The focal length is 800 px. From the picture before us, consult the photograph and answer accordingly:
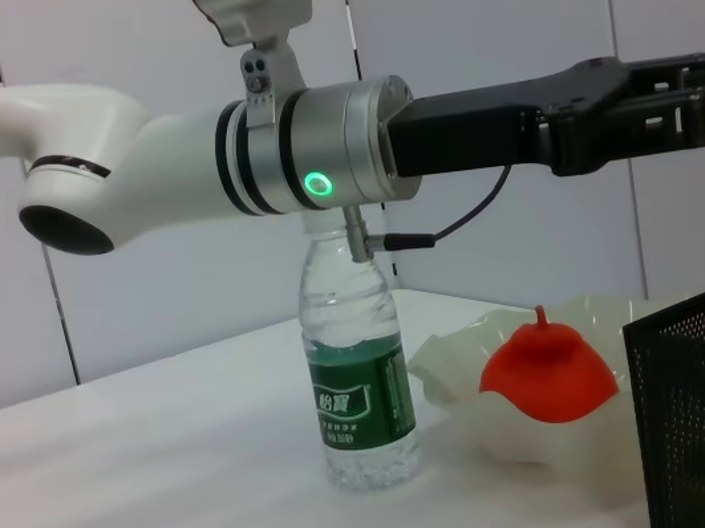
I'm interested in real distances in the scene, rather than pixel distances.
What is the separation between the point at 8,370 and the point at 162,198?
0.507 meters

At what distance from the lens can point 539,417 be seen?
47.5 centimetres

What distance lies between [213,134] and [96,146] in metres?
0.076

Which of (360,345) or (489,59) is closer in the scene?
(360,345)

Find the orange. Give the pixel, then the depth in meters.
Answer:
(546,372), 0.491 meters

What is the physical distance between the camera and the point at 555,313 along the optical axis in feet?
2.009

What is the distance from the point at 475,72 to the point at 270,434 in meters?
0.428

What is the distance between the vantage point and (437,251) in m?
0.959

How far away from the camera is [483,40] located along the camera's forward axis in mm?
798

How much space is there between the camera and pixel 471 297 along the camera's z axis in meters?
0.918

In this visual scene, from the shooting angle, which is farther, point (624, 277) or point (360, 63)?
point (360, 63)

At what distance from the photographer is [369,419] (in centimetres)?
47.6

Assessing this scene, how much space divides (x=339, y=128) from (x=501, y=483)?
22.8 cm

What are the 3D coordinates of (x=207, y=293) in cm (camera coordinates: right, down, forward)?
(-17.0, 3.5, 94.6)

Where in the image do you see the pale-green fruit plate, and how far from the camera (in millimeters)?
(460, 360), 572 millimeters

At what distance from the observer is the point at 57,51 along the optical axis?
850 mm

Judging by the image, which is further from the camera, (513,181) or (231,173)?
(513,181)

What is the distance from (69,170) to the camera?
452 mm

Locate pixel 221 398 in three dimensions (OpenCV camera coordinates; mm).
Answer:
(-118, 121, 728)
